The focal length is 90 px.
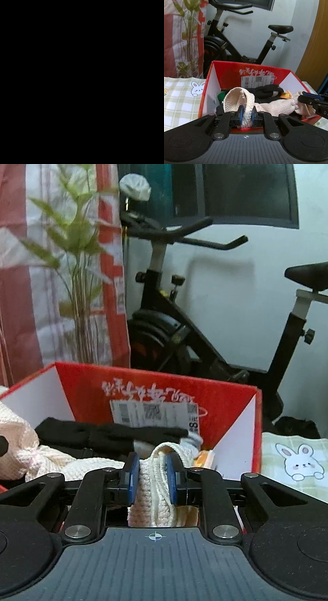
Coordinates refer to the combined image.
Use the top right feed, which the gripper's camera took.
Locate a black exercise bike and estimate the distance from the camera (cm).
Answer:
(232, 49), 92.0 cm

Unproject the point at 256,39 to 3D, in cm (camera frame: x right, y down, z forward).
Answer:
(13.3, -53.3, 108.9)

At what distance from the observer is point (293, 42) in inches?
34.50

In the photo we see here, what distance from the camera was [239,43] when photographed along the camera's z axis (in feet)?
3.687

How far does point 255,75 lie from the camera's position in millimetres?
335

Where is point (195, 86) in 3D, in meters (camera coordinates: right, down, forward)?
(-0.208, 0.018, 0.351)

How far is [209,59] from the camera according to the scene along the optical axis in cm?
95.7

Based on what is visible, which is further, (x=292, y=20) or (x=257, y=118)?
(x=292, y=20)

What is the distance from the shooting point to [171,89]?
301mm

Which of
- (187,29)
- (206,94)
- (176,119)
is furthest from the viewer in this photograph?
(187,29)

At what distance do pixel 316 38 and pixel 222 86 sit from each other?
0.678 m

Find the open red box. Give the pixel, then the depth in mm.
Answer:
[228,74], 316 mm

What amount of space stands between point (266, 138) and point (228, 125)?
3.3 centimetres

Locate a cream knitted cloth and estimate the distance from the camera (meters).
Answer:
(278, 106), 0.180 meters

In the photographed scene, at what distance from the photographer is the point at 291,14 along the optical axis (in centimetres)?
83.9

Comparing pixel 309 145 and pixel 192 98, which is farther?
pixel 192 98

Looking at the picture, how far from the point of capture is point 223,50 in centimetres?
90.4

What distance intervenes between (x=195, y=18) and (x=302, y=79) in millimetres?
961

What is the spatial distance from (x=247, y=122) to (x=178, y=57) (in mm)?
624

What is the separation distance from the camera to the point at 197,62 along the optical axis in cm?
75.8
